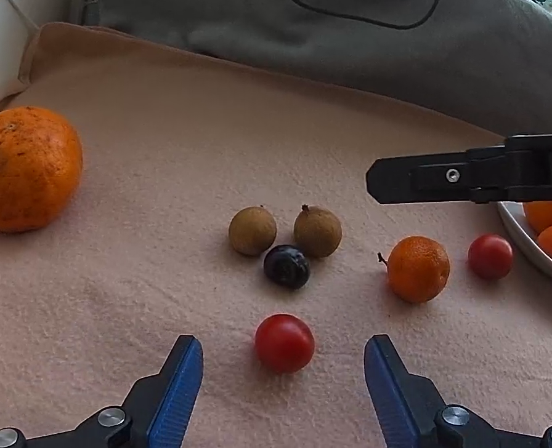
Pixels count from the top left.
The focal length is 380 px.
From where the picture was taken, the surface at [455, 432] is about 0.06 m away.
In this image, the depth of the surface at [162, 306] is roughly 0.16 m.
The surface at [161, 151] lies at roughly 0.24 m from the camera.
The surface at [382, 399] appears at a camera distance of 0.09 m.
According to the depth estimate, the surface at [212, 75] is 0.34 m from the camera.
